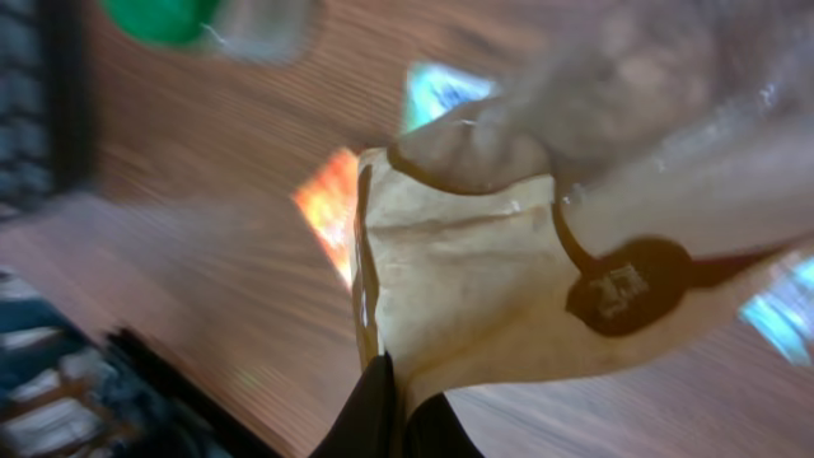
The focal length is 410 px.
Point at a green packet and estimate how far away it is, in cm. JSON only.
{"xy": [441, 87], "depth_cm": 21.1}
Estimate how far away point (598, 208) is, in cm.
18.8
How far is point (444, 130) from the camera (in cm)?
21.2
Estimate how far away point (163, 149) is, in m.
0.333
